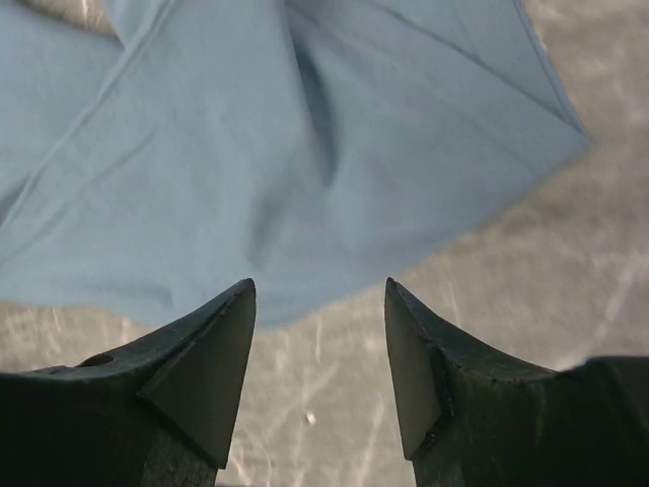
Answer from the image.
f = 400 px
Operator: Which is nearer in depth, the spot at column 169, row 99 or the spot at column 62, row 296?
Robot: spot at column 169, row 99
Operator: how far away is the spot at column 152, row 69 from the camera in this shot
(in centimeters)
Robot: 24.1
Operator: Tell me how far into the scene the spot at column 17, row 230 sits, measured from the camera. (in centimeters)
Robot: 31.6
